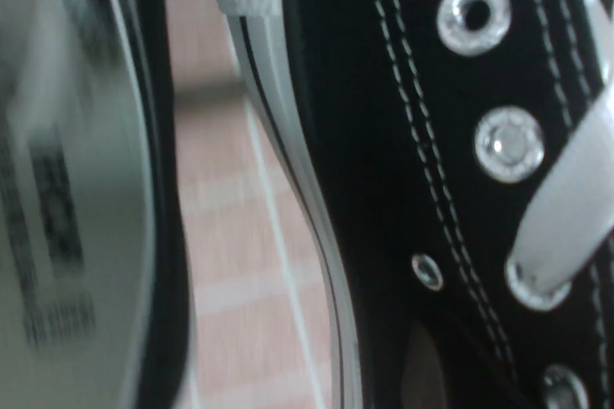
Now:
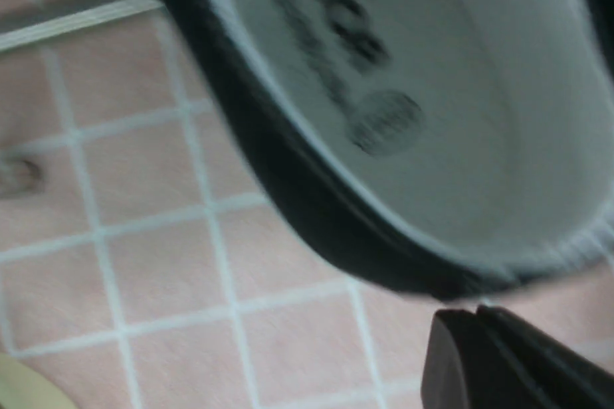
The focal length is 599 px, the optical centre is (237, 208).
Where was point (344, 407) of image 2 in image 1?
out of view
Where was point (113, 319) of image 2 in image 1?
out of view
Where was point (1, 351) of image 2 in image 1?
out of view
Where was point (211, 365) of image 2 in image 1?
out of view
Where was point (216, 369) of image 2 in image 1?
out of view
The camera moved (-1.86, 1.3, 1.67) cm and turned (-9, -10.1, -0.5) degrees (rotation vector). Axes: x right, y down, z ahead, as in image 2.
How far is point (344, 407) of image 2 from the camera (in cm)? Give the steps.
In image 1: out of view, so can't triangulate
Estimated depth ≈ 23.1 cm
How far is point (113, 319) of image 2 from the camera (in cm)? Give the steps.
In image 1: out of view, so can't triangulate
Estimated depth ≈ 24.1 cm
